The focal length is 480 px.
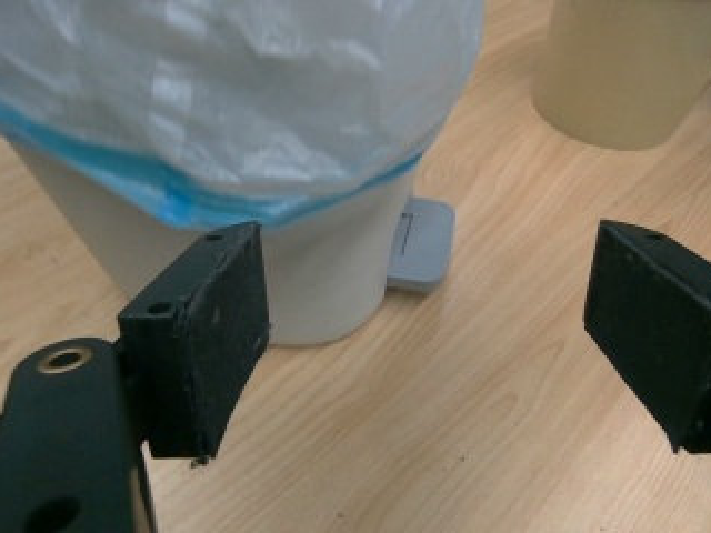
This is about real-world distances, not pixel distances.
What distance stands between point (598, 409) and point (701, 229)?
0.18 m

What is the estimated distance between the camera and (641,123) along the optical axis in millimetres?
376

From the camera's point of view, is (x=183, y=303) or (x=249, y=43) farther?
(x=249, y=43)

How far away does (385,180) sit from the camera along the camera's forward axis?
0.19 m

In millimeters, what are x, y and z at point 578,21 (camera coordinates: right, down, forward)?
(170, -187, 352)

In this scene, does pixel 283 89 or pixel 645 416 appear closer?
pixel 283 89

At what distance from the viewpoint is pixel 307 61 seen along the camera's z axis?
0.425ft

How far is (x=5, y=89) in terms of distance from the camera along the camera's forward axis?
0.14 m

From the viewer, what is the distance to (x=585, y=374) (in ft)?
0.88

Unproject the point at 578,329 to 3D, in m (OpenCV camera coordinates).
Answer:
(0.138, 0.039, 0.288)

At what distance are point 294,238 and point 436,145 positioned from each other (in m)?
0.24

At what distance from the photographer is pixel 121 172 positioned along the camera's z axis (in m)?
0.16

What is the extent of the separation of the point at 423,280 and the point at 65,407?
8.99 inches

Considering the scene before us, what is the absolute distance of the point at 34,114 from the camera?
0.14 meters

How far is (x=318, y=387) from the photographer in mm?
272

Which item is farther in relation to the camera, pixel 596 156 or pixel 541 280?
pixel 596 156

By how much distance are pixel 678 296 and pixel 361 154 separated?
0.331 ft
